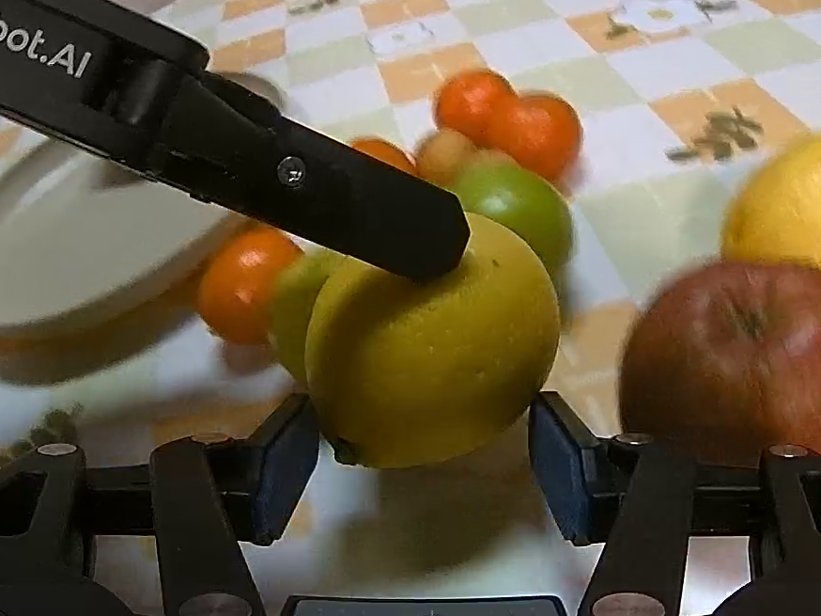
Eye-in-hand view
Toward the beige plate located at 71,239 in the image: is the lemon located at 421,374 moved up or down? Up.
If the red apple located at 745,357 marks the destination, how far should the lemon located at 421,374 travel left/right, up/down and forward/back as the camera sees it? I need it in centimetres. 6.5 centimeters right, 0.1 centimeters up and 0.4 centimeters forward.
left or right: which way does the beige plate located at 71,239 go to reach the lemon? Right.
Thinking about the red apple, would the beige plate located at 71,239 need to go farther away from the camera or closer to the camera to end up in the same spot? Closer.
